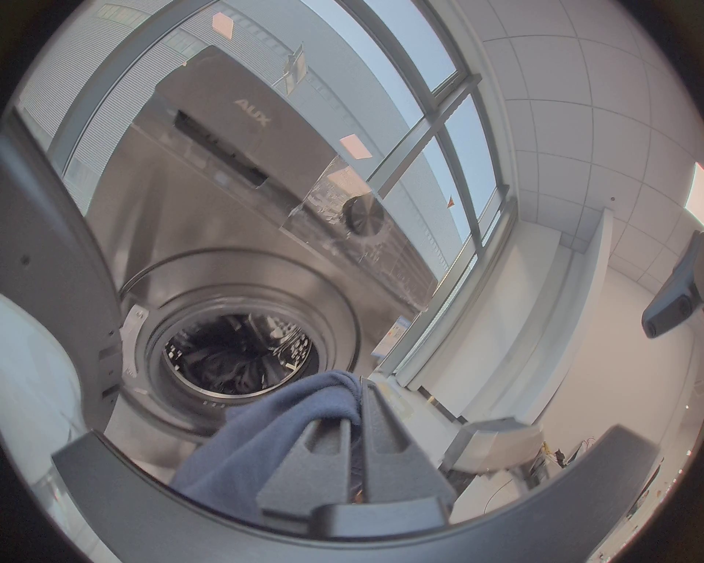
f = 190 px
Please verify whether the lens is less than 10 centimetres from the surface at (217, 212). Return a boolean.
False
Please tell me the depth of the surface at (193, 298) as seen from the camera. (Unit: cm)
19.1 centimetres
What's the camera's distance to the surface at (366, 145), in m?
0.983 metres
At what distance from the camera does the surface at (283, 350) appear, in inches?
25.0 inches
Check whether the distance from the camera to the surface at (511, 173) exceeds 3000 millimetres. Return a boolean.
False
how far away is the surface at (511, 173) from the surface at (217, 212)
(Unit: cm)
291.6 centimetres
